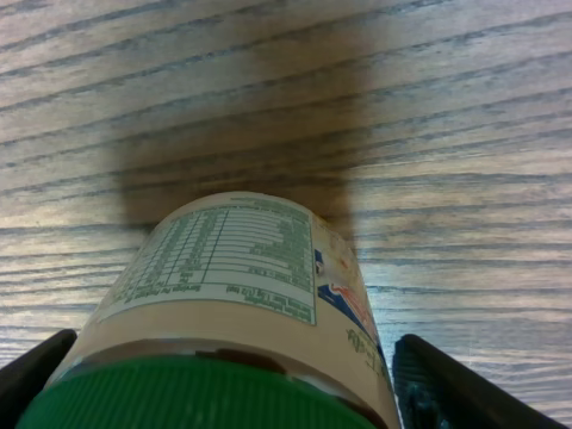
> Is it the spot at (x=300, y=327) or the spot at (x=476, y=174) that's farther from the camera? Reply in plain English.
Checking the spot at (x=300, y=327) against the spot at (x=476, y=174), the farther from the camera turns out to be the spot at (x=476, y=174).
> Find the depth of the spot at (x=516, y=253). Reply in plain English.
The depth of the spot at (x=516, y=253) is 0.114 meters.
> Can you tell how far the spot at (x=520, y=194) is from the camera? Reply in plain English.
The spot at (x=520, y=194) sits 0.107 meters from the camera.
> what depth is the spot at (x=467, y=273) at
Reply in plain English.
The depth of the spot at (x=467, y=273) is 0.117 meters.
